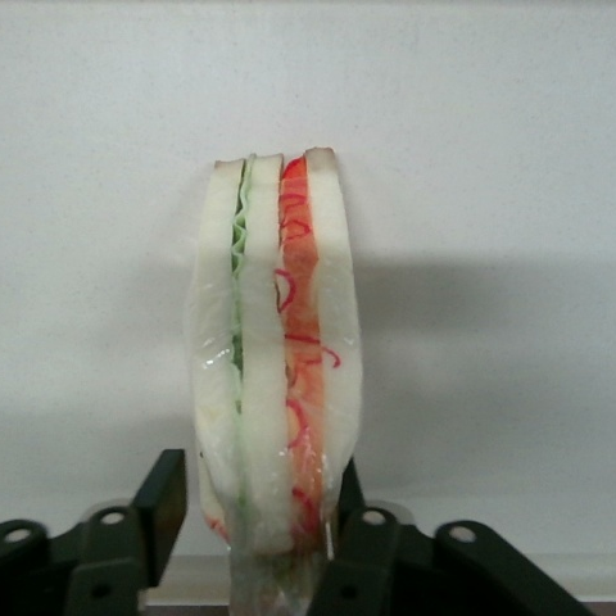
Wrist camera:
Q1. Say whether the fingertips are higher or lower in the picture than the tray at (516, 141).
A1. lower

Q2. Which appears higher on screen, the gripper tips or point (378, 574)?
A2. the gripper tips

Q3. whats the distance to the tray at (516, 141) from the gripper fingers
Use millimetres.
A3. 156 mm

